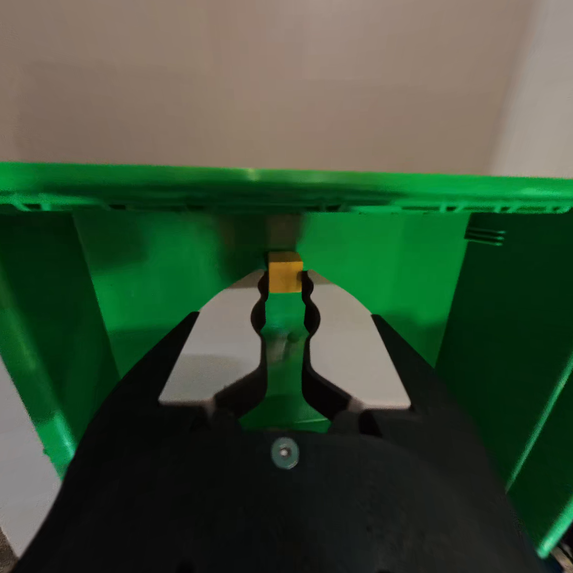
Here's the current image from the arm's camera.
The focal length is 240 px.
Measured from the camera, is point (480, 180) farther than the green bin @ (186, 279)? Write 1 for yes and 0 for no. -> 0
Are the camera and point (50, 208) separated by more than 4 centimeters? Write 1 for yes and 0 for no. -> 1
